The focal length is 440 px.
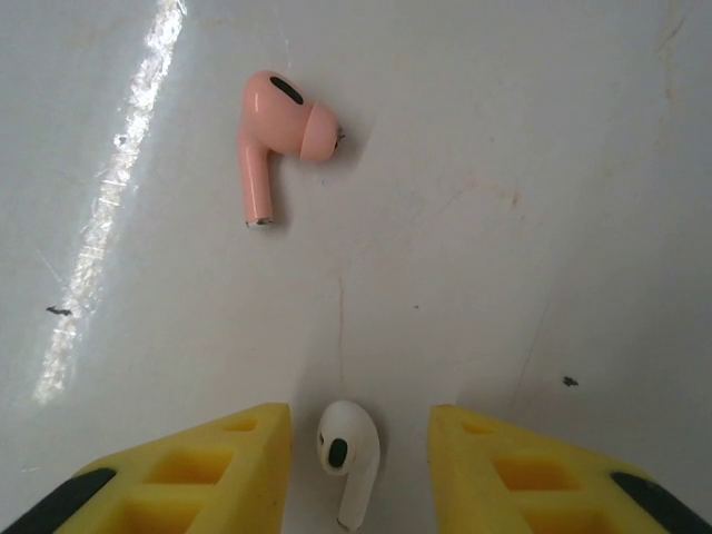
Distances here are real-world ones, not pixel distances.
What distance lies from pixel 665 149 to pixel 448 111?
0.051 m

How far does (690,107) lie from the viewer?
9.9 centimetres

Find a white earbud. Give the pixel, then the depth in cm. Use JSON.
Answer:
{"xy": [347, 444], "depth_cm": 9.3}

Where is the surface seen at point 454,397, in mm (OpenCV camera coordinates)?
(24, 32, 105)

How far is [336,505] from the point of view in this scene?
0.108 metres

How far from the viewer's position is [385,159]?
100 mm

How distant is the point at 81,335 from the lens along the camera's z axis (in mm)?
104

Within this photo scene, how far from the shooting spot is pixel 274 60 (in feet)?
0.323

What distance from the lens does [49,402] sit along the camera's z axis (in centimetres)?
10.6

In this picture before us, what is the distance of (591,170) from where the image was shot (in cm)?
10.0

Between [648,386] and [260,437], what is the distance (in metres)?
0.093

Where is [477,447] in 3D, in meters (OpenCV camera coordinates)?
(0.020, 0.029, 0.070)

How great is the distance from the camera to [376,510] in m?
0.108

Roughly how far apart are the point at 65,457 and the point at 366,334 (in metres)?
0.081

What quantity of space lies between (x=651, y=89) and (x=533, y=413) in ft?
0.263
